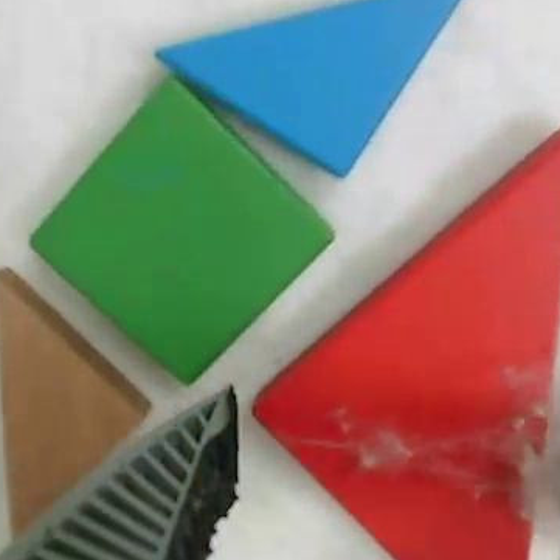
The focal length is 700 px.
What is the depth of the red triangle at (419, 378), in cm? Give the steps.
Actual size ≈ 4.3 cm
Edge pixels: (297, 361), (547, 396)
Apparent size = √((547 − 297)² + (396 − 361)²) = 252 px
Depth = focal length × actual size / apparent size = 700 × 4.3 / 252 = 11.9 cm
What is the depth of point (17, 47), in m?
0.114
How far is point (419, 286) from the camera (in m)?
0.116
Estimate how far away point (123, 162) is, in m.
0.108
